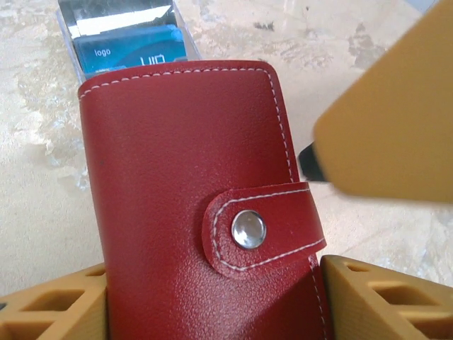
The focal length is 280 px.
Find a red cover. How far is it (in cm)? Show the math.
Location: (189, 144)
Edges: (98, 221), (309, 192)
Apparent span = sqrt((309 - 98)^2 + (221 - 192)^2) = 213 px
Physical span: about 5.7 cm
Depth = focal length * physical span / apparent span = 280 * 5.7 / 213 = 7.5 cm
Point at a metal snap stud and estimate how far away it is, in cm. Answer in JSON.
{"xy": [249, 227], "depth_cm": 6.7}
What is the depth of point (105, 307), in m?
0.069
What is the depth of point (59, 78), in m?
0.270
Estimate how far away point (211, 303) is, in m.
0.063
